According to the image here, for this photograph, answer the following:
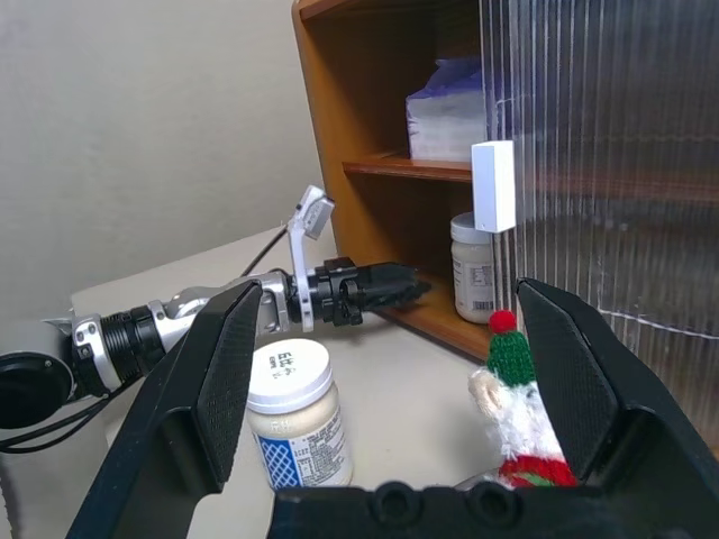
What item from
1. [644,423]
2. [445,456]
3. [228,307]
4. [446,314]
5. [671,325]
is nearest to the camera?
[644,423]

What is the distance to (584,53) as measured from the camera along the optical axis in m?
0.237

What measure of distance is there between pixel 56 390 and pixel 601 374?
35.6cm

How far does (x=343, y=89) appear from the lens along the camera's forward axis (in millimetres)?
444

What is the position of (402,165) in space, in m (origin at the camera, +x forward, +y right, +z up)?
(0.397, 0.044, 0.092)

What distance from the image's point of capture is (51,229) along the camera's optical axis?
2.820 feet

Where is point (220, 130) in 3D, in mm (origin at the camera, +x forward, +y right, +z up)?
(958, -288, 299)

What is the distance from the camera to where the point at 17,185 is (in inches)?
32.29

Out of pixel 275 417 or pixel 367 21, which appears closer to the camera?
pixel 275 417

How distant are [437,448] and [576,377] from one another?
0.853 feet

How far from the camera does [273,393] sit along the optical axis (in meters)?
0.250

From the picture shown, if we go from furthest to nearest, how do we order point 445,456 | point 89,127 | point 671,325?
point 89,127 > point 445,456 > point 671,325

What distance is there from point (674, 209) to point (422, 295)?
0.269 meters

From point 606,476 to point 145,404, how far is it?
76 millimetres

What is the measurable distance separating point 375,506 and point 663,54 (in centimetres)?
25.1

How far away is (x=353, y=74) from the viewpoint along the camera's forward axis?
0.446 m

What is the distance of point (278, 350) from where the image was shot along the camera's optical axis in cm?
28.8

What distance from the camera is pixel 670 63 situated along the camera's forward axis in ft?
0.692

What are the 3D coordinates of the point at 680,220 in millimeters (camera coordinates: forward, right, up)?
(230, 171, 25)

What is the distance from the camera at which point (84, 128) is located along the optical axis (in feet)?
2.772

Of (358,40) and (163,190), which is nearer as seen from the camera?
(358,40)

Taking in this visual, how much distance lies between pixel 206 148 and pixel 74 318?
67.8cm
